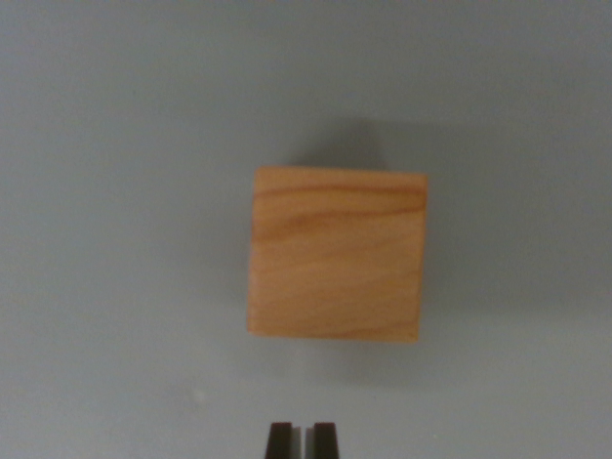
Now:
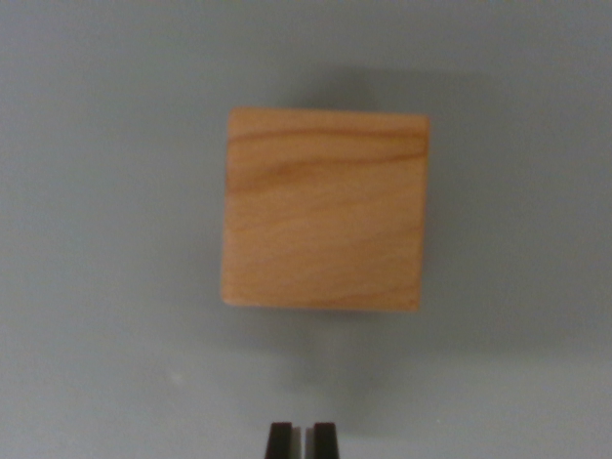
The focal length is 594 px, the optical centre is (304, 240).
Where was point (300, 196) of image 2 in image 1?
[315, 243]
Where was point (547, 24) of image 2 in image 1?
[534, 82]
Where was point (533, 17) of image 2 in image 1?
[522, 75]
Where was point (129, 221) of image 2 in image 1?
[160, 255]
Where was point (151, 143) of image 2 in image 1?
[181, 185]
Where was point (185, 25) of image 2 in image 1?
[212, 82]
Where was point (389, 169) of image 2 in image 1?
[393, 220]
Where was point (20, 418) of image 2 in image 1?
[61, 430]
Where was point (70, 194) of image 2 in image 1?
[108, 231]
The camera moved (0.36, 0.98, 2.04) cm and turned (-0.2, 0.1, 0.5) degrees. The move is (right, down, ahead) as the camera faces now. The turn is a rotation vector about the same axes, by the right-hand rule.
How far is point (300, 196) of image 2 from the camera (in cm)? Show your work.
Same point in image 1: (315, 243)
Lens distortion: small
Corrected for the turn = (315, 243) rotated by (0.2, -0.1, -0.5) degrees = (314, 241)
Disparity in y = 241 - 196 = 45 px
Pixels from centre = 241 - 240 = 1 px
Depth = (focal length * move down - pixels from centre * move ahead) / disparity = (594 * 0.98 - 1 * 2.04) / 45 = (582.12 - 2.04) / 45 = 580.08 / 45 = 12.9 cm
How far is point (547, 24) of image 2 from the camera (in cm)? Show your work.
Same point in image 1: (534, 82)
Lens distortion: small
Corrected for the turn = (534, 82) rotated by (0.2, -0.1, -0.5) degrees = (532, 78)
Disparity in y = 78 - 24 = 54 px
Pixels from centre = 78 - 240 = -162 px
Depth = (focal length * move down - pixels from centre * move ahead) / disparity = (594 * 0.98 - (-162) * 2.04) / 54 = (582.12 - (-330.48)) / 54 = 912.6 / 54 = 16.9 cm
